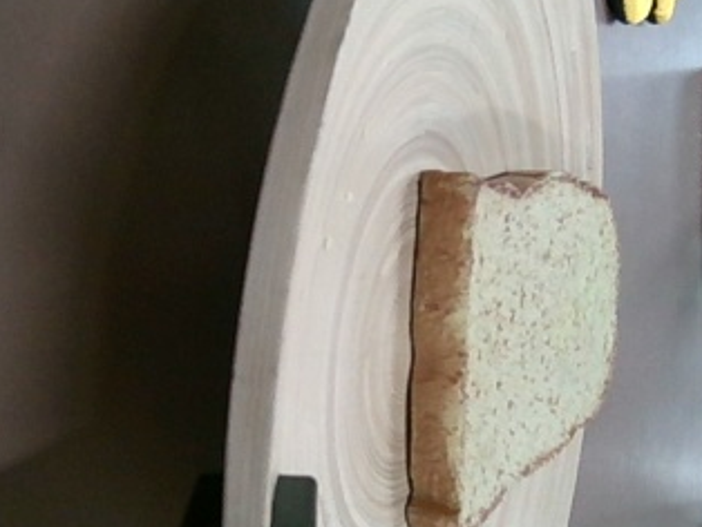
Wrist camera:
The range from the camera to the plate near (454, 23) is 25.3 cm.
Of the surface at (522, 195) and the surface at (200, 369), the one with the larger depth is the surface at (522, 195).
Measured from the camera, the toast near (524, 336) is 29.5 cm away.
